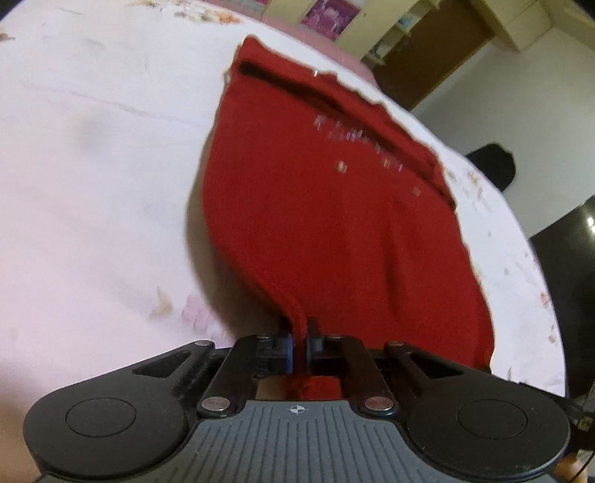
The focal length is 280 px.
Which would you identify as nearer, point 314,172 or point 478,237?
point 314,172

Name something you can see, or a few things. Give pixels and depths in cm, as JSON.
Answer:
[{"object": "floral bedsheet", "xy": [93, 178], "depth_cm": 14.4}, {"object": "brown door", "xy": [435, 60], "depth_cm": 228.9}, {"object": "red knit garment", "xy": [327, 207], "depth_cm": 23.3}]

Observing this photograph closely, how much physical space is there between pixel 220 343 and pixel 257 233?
76mm

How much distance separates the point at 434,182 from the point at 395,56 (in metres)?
2.94

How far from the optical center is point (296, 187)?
0.23 m

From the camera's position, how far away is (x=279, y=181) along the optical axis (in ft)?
0.72

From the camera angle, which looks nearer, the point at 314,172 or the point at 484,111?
the point at 314,172

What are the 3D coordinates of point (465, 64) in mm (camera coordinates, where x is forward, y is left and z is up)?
(2262, -2040, 2272)

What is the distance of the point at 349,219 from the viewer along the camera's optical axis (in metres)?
0.24

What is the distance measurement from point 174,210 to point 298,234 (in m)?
0.09

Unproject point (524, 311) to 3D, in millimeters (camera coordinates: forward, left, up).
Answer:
(472, -539, -139)

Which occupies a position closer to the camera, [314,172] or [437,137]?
[314,172]

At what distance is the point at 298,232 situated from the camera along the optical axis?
20.3 cm

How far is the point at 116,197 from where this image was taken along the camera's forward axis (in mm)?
150

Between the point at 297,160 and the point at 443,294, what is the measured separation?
210 millimetres

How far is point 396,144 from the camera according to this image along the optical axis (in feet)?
1.28

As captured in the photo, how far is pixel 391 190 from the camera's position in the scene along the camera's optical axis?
32.4 centimetres

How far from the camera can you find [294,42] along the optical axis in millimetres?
492
